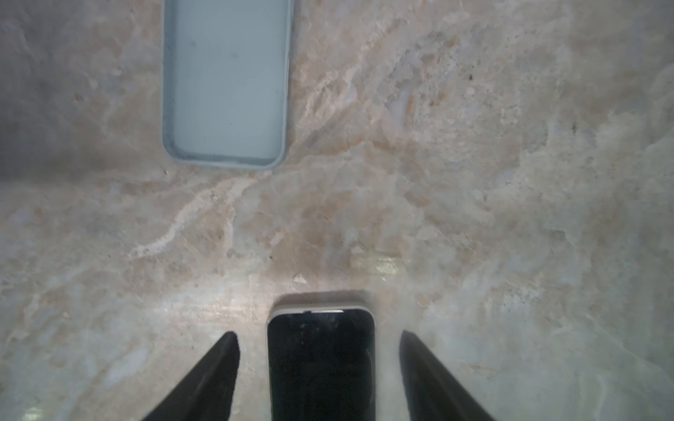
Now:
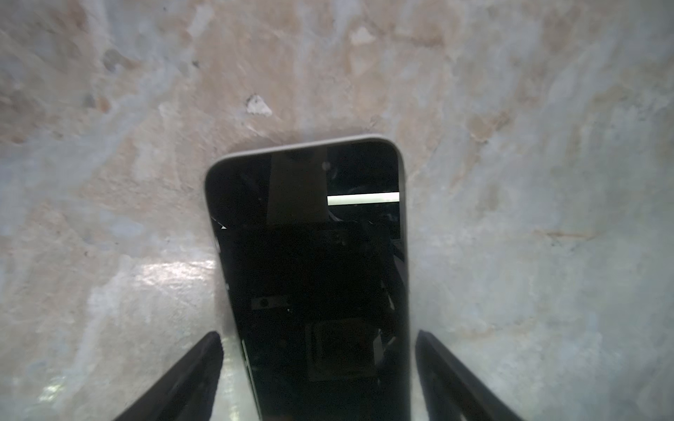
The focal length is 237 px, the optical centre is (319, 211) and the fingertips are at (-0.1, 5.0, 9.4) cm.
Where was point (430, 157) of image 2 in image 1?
[393, 313]
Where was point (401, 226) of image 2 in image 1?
[374, 354]
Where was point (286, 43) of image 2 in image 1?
[317, 251]
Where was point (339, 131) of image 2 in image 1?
[341, 295]
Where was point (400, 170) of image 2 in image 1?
[372, 325]
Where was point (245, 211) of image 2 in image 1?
[286, 339]
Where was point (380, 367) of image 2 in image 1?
out of view
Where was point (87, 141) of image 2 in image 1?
[209, 289]
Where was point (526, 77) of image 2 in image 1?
[448, 275]
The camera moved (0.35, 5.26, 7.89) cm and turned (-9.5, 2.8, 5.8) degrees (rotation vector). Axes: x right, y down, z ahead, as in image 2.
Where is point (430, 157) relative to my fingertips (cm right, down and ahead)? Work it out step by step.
Match in image 1: (393, 313)
Lens distortion: small, but non-square pixels can throw off triangulation
Depth ≈ 9.4 cm
Right of the camera = (x - centre x) * depth / focal length = (430 - 319) * 9.4 / 237 = 4.4 cm
Down from the camera = (y - centre y) * depth / focal length = (157 - 211) * 9.4 / 237 = -2.1 cm
From the fingertips = (right, down, depth) - fingertips = (4.4, -2.1, 9.4) - (-0.1, 5.0, 9.4) = (4.5, -7.1, 0.0) cm
Between the fingers? no
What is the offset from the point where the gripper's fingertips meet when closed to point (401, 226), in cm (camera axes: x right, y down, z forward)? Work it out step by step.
Match in image 1: (374, 354)
Lens distortion: small, but non-square pixels can throw off triangulation
Depth ≈ 9.7 cm
Right of the camera = (x - centre x) * depth / focal length = (401 - 319) * 9.7 / 237 = 3.4 cm
Down from the camera = (y - centre y) * depth / focal length = (226 - 211) * 9.7 / 237 = 0.6 cm
From the fingertips = (right, down, depth) - fingertips = (3.4, 0.6, 9.7) - (-0.1, 5.0, 9.4) = (3.5, -4.4, 0.3) cm
Between the fingers? no
